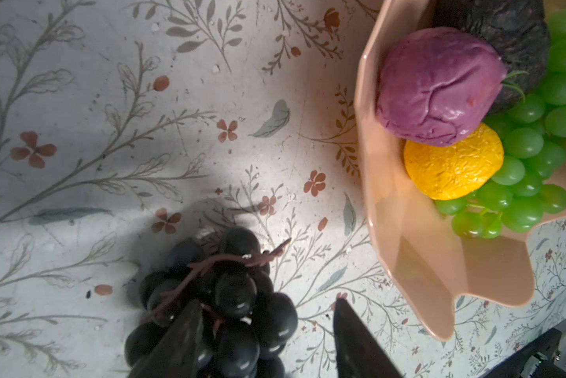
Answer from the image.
Which way should the lemon slide to get farther from the centre of the photo, right or left?
(a) right
(b) left
Answer: (a) right
Which side of the photo is the lemon on, right or left?
(a) right
(b) left
Answer: (a) right
